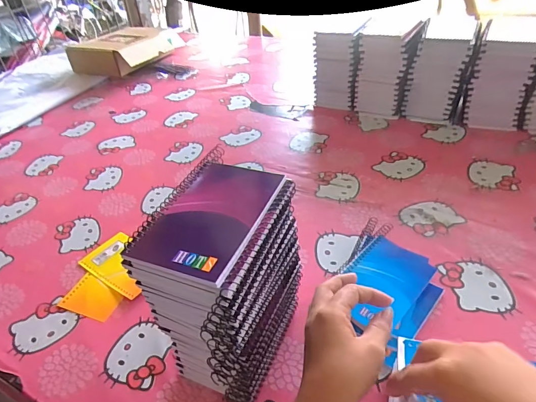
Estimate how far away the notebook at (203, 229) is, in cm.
31.5
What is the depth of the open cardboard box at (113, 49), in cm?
117.6
